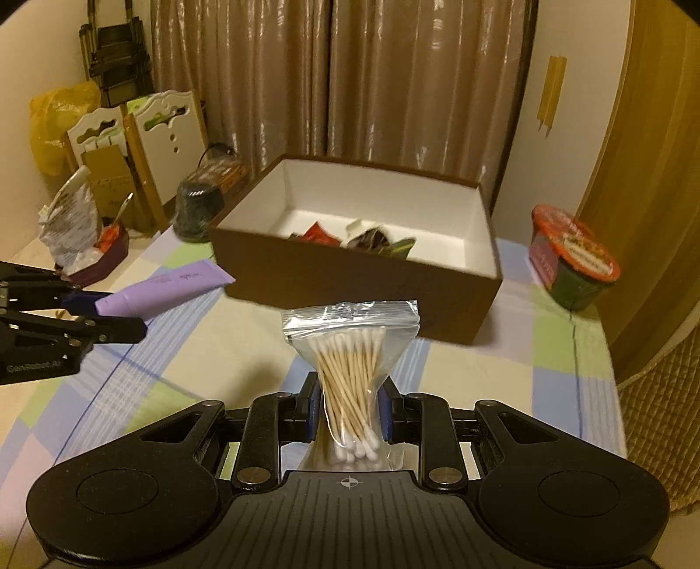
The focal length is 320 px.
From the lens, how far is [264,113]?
1.282 m

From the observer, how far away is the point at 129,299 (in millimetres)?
188

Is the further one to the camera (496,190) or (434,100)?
(496,190)

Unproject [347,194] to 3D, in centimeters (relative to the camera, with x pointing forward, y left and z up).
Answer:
(53.0, 0.4, 18.2)

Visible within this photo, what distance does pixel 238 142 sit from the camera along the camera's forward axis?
4.661 feet

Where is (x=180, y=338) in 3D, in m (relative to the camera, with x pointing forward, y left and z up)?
(0.371, 0.214, -0.045)

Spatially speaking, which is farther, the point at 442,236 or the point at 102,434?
the point at 442,236

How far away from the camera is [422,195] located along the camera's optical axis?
19.66 inches

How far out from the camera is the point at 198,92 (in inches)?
51.51

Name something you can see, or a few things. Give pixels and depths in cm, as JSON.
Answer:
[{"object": "open brown box", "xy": [350, 280], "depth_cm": 35.0}]

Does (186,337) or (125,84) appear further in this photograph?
(125,84)

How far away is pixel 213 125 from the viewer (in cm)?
138.3

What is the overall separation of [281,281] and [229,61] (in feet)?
4.539

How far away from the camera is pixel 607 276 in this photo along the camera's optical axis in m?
0.359

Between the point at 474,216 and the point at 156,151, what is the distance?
3.291 feet

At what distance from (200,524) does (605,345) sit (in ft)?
1.759

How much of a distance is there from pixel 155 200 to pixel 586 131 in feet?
4.033

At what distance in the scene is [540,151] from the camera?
2.460ft
